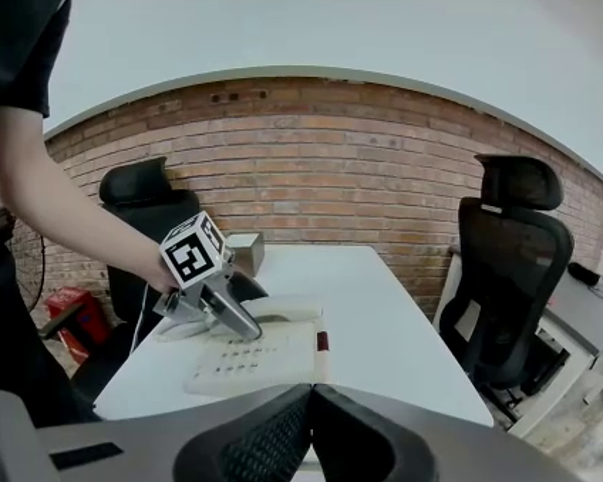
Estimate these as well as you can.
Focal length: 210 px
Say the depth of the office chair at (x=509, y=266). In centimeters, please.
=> About 52.8 cm.
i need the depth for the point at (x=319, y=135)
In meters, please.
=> Around 0.872 m.
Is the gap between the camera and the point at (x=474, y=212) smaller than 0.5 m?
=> nope
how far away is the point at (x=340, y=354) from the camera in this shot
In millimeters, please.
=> Approximately 343 mm.
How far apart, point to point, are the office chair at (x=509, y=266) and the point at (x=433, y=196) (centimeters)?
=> Roughly 49.7 cm.
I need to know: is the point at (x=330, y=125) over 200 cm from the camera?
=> nope
